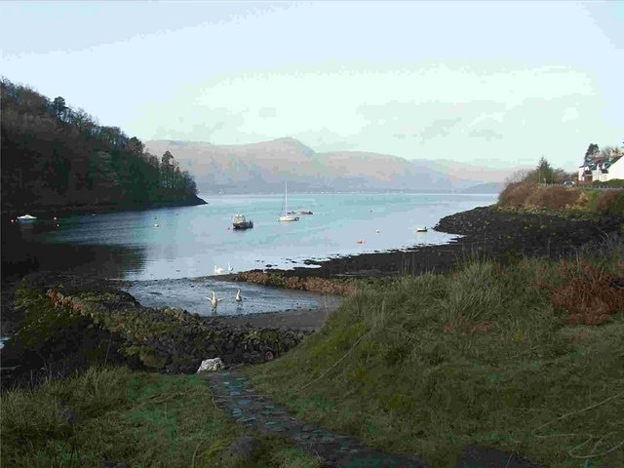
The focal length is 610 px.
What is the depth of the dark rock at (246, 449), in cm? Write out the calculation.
Endpoints: (228, 448), (260, 448)
Real span ≈ 27.3 cm
Span in the image = 260 - 228 = 32 px
Depth = focal length × real span / span in the image = 610 × 27.3 / 32 = 520.4 cm
